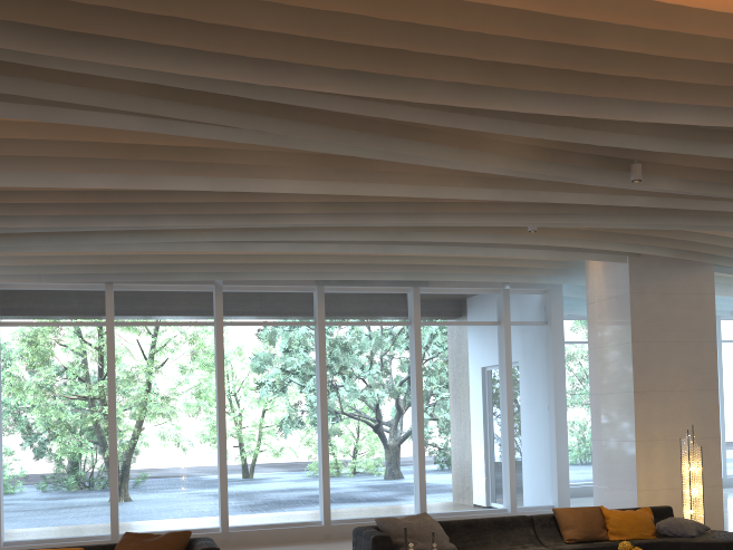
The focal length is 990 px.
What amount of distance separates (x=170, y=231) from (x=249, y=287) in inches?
141

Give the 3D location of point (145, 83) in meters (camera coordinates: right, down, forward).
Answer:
(-1.28, -1.11, 6.15)

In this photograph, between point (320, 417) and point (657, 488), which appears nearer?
point (657, 488)

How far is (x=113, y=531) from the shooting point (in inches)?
504

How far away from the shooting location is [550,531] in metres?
9.86

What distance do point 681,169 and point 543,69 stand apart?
2.72 meters

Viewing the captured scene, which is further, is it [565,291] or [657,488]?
[565,291]

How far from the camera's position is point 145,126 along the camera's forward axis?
6.54 m

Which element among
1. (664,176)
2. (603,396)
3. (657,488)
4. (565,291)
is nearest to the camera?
(664,176)

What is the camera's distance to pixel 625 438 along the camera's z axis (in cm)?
1228

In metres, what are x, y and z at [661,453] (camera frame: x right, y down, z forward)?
(3.71, 2.24, 12.07)

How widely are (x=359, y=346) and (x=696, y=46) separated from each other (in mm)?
8732

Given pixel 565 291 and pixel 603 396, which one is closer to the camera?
pixel 603 396

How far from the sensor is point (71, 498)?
13.0 meters

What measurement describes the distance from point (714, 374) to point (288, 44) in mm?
8780

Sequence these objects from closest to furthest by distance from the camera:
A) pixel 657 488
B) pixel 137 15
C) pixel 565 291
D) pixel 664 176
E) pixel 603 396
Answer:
pixel 137 15
pixel 664 176
pixel 657 488
pixel 603 396
pixel 565 291

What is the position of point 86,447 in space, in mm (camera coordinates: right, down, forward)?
(-3623, 2259, 13111)

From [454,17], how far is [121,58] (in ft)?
5.77

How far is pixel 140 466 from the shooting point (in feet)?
43.4

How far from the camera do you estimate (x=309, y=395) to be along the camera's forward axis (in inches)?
546

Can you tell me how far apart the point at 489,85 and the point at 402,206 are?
3.61 metres

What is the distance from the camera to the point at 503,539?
968 cm

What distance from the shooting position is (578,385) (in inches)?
747
